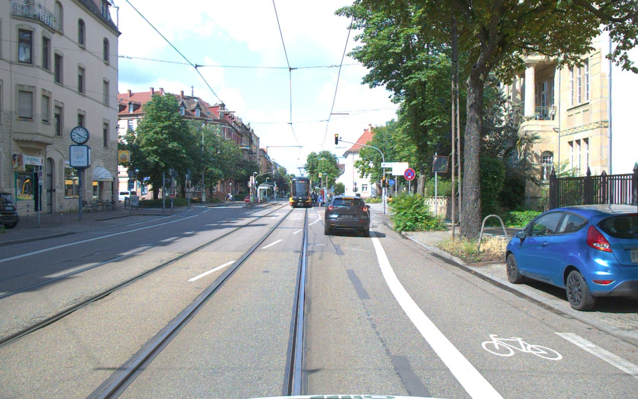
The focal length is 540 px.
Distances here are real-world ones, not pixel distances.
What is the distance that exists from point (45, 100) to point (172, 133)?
110 ft

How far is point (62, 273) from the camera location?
10.7 metres

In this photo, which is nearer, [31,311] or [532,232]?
[31,311]

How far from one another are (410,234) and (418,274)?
12.5 m

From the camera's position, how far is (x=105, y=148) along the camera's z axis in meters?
45.6

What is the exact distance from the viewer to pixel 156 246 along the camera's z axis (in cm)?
1651

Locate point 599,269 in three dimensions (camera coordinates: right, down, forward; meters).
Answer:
(3.86, 0.98, 7.52)

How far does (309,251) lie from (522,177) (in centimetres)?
1952

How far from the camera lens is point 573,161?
99.3 feet

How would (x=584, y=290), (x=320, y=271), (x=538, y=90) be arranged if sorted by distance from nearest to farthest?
(x=584, y=290) → (x=320, y=271) → (x=538, y=90)

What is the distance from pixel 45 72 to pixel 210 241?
21502 millimetres

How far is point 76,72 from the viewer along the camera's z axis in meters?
40.0

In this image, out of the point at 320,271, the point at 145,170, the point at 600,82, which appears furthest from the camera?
the point at 145,170

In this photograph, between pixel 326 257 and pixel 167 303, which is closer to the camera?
pixel 167 303

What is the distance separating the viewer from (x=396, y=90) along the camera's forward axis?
90.0 ft

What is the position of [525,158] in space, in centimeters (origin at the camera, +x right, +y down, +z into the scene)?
(1134, -205, 3017)

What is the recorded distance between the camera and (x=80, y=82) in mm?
41549

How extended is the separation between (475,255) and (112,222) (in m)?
25.5

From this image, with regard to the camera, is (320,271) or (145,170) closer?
(320,271)

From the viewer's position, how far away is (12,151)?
31029 millimetres

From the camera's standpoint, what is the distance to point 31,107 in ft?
105

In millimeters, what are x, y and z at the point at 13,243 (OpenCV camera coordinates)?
(-10565, 1533, 18230)

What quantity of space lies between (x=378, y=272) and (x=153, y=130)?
6095 centimetres
